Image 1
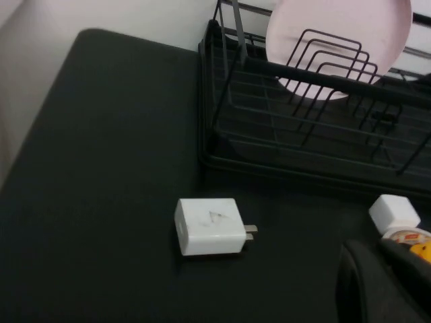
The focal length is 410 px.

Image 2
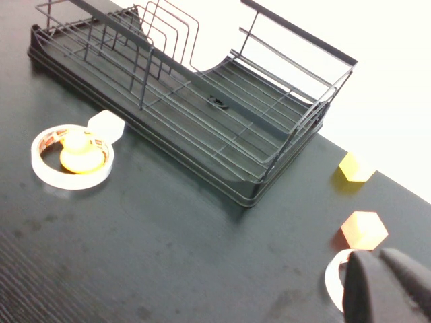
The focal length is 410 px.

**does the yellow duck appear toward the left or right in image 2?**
Left

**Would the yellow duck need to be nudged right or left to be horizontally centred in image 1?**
Left

